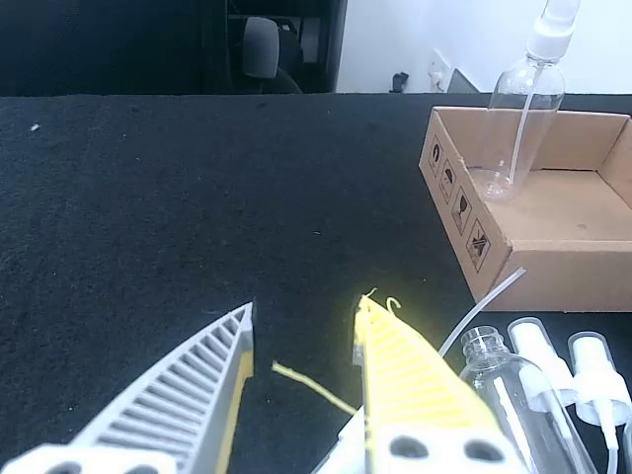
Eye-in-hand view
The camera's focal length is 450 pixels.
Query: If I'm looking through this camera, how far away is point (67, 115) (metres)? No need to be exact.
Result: 0.43 metres from the camera.
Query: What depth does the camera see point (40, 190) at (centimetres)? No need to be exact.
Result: 35 centimetres.
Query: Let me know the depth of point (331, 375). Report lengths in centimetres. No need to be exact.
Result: Maybe 24 centimetres.
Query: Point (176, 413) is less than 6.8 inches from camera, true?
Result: yes
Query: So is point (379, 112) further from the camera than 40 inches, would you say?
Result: no
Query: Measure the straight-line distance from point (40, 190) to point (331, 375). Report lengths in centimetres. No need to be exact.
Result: Roughly 27 centimetres in a straight line.
